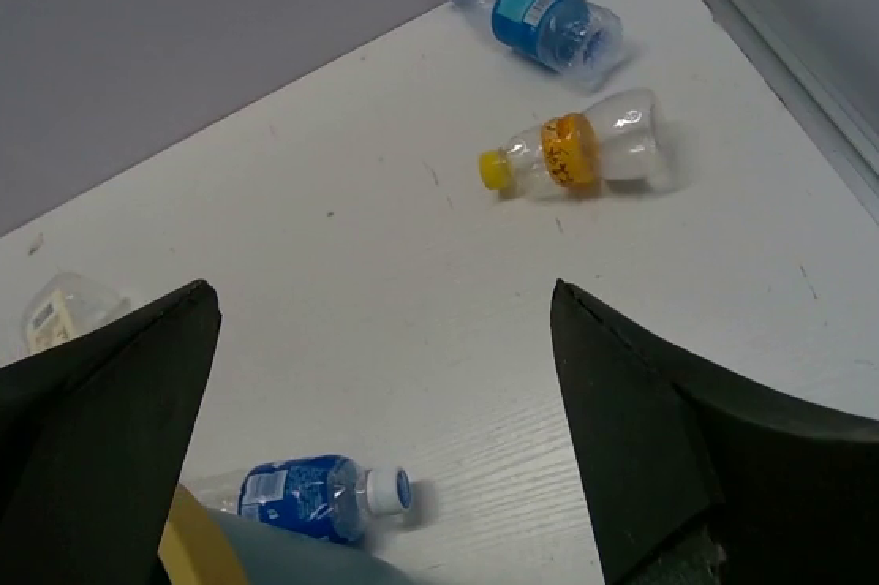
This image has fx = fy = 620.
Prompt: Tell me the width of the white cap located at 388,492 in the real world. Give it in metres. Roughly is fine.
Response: 0.03 metres

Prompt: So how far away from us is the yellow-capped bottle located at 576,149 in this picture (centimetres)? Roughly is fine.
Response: 46 centimetres

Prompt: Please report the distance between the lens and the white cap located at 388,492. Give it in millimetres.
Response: 411 millimetres

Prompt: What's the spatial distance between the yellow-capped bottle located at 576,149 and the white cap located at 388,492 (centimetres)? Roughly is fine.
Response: 28 centimetres

